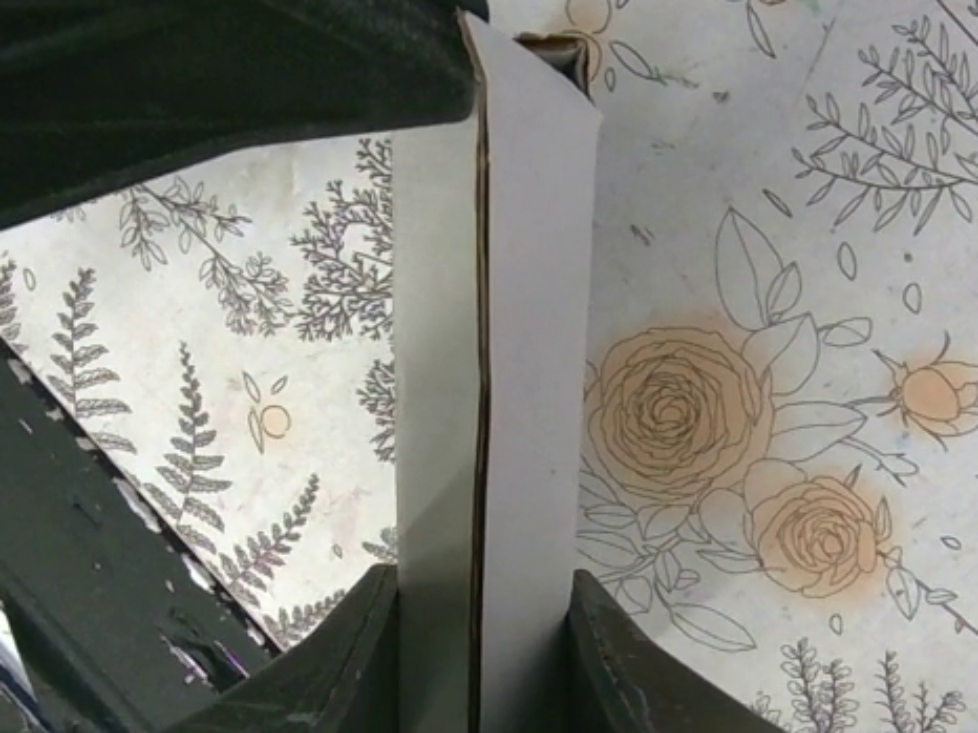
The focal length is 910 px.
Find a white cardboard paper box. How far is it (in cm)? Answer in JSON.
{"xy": [494, 173], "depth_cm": 10.8}
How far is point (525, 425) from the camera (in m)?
0.12
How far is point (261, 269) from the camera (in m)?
0.21
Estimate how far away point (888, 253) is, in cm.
18.7
